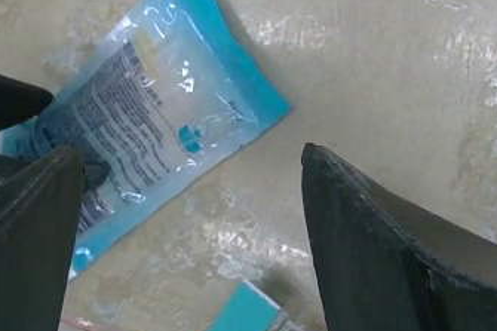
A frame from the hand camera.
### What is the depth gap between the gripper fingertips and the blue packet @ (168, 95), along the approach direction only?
Close to 104 mm.

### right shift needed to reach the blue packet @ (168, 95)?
no

